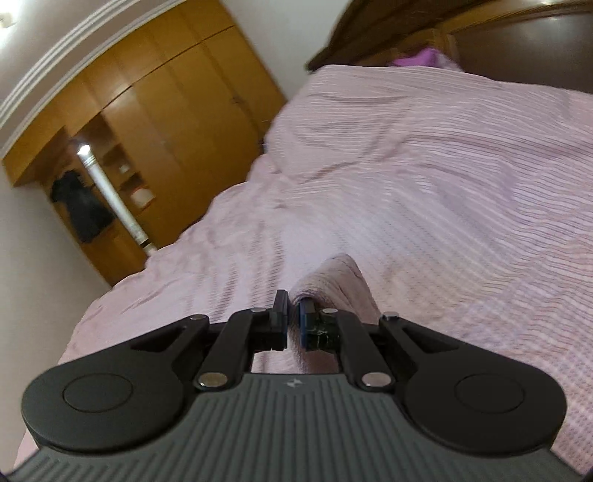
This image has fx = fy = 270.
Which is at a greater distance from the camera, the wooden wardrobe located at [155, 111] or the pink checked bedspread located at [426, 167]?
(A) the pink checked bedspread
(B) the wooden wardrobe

B

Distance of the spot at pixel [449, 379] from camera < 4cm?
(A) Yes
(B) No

B

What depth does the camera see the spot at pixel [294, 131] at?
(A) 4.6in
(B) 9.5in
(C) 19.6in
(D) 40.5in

D

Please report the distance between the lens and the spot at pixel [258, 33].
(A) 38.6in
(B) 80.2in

B

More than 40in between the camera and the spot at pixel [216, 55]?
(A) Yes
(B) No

A

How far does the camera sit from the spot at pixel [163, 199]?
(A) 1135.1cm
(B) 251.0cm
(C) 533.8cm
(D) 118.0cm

B

